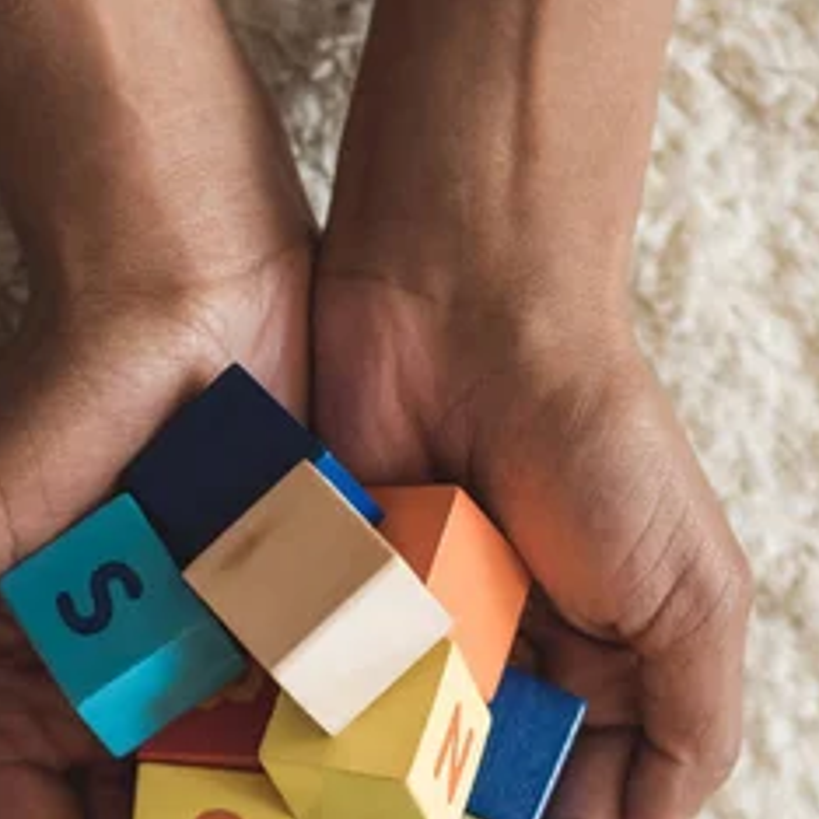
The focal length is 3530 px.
Is the blue block at (120,624)'s width under 4 cm? Answer in JSON.
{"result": true}
I'd like to know the width of the wooden toy block at (320,596). (in centimeters) Answer in JSON.
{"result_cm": 3.2}
